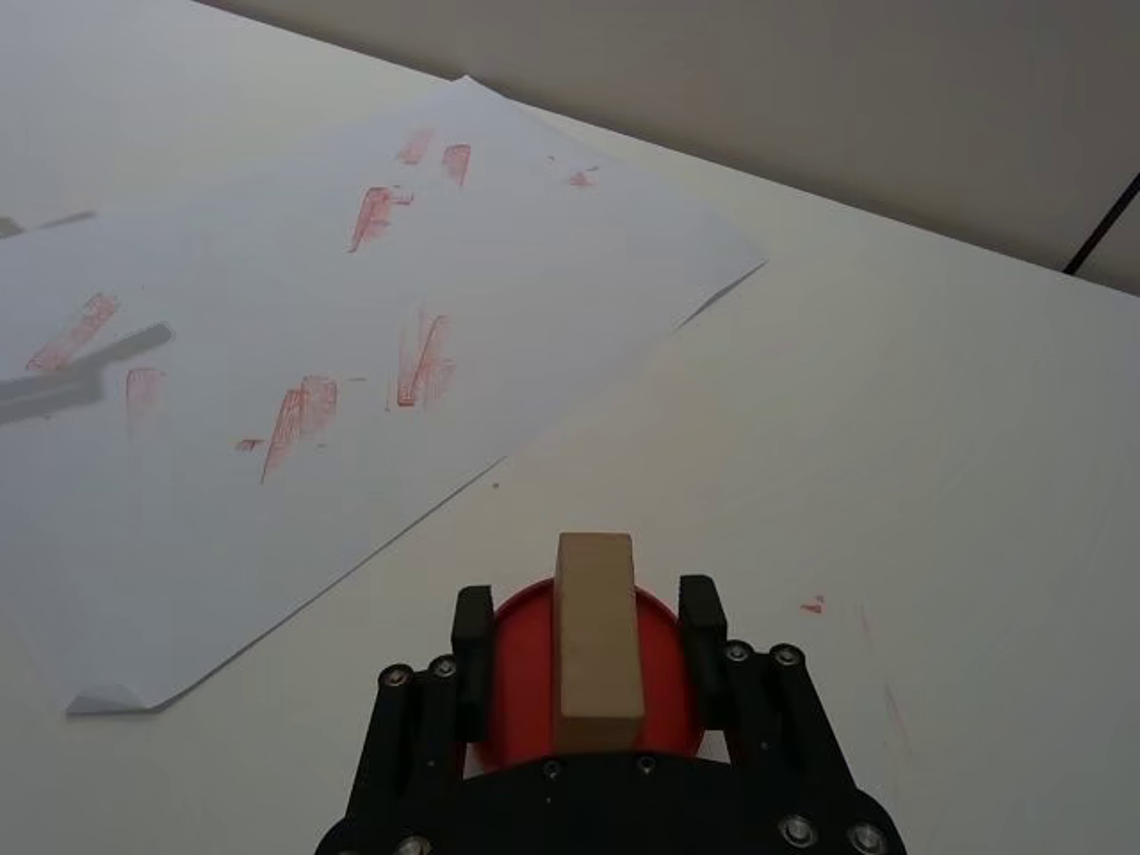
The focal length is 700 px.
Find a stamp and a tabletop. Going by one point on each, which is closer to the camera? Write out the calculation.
Stamp: at (595, 638), depth ≈ 14.7 cm
Tabletop: at (925, 408), depth ≈ 27.1 cm
Comparison: 14.7 < 27.1
Closer to the camera: stamp
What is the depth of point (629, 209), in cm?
33.3
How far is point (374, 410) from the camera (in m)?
0.251
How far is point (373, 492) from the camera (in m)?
0.230
